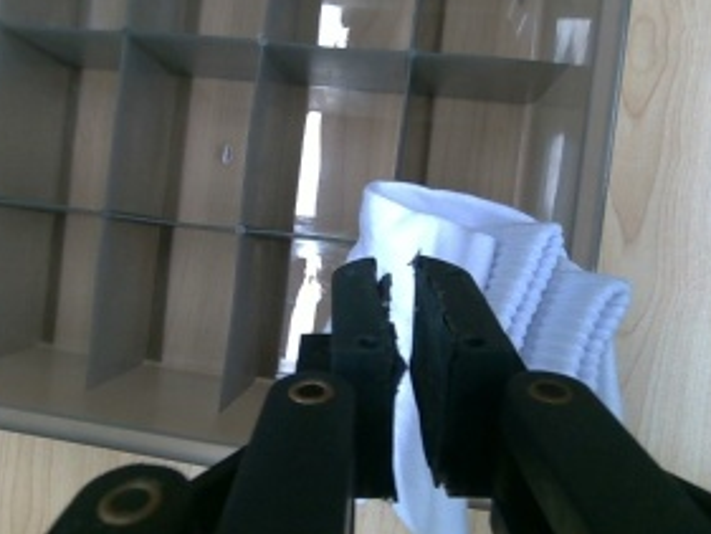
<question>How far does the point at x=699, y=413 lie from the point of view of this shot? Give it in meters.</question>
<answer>0.247 m</answer>
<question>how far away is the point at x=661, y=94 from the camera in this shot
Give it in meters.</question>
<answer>0.246 m</answer>
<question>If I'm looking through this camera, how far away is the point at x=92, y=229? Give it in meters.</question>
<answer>0.272 m</answer>
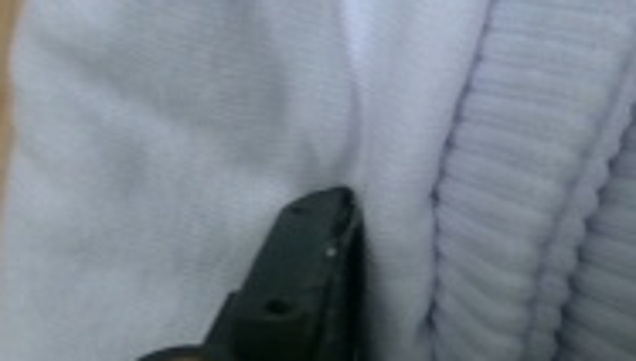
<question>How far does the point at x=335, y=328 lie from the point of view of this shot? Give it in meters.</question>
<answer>0.078 m</answer>
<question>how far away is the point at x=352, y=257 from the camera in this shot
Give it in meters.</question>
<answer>0.089 m</answer>
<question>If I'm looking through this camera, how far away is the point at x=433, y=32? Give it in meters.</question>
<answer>0.090 m</answer>
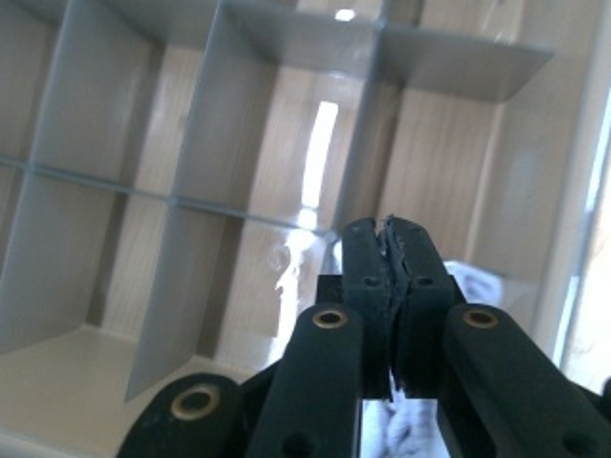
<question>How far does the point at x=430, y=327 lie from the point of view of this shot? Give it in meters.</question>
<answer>0.077 m</answer>
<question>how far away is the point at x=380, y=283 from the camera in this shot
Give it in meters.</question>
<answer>0.079 m</answer>
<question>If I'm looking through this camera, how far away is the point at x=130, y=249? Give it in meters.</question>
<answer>0.206 m</answer>
